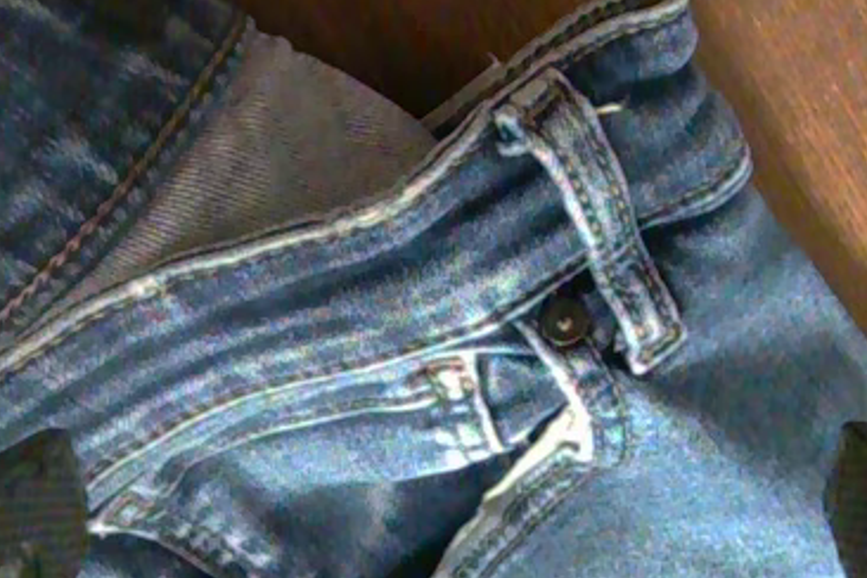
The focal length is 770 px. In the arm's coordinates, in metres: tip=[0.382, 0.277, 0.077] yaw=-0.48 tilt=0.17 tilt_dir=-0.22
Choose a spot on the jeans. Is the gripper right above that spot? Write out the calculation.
Jeans: at (451, 363)
Where the gripper would land: (417, 292)
Offset right in the picture ≈ 0.006 m
Offset up in the picture ≈ -0.016 m
Picture right, in the arm's axes = (cos(yaw), sin(yaw)) = (cos(-0.48), sin(-0.48)) = (0.887, -0.462)
Picture up, in the arm's axes = (-sin(yaw), cos(yaw)) = (0.462, 0.887)
Move = offset right × picture right + offset up × picture up = 0.006 × (0.887, -0.462) + (-0.016) × (0.462, 0.887) = (-0.002, -0.017) m
New position = tip + move = (0.382, 0.277) + (-0.002, -0.017) = (0.380, 0.260) m
Distance to move = √((-0.002)² + (-0.017)²) = 0.017 m
Lined up (within 0.02 m)? 0.017 < 0.02, so yes
